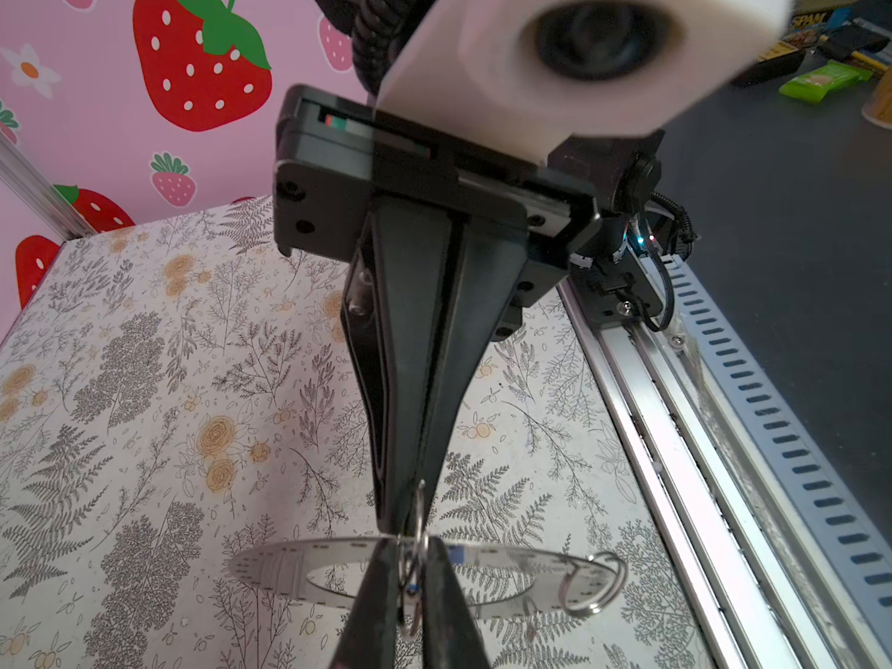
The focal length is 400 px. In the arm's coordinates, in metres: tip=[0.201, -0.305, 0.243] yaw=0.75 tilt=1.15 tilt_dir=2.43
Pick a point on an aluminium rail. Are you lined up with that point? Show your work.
Aluminium rail: at (683, 422)
Spot straight below the gripper: (486, 630)
Gap right in the image ≈ 0.177 m
Gap up in the image ≈ 0.129 m
Image right, in the arm's axes = (cos(yaw), sin(yaw)) = (cos(0.75), sin(0.75)) = (0.732, 0.682)
Image up, in the arm's axes = (-sin(yaw), cos(yaw)) = (-0.682, 0.732)
Move = gap right × image right + gap up × image up = 0.177 × (0.732, 0.682) + 0.129 × (-0.682, 0.732) = (0.042, 0.215) m
Goal = tip + move = (0.201, -0.305) + (0.042, 0.215) = (0.243, -0.090) m
Distance to move = √(0.042² + 0.215²) = 0.219 m
Lined up (within 0.02 m)? 0.219 ≥ 0.02, so no
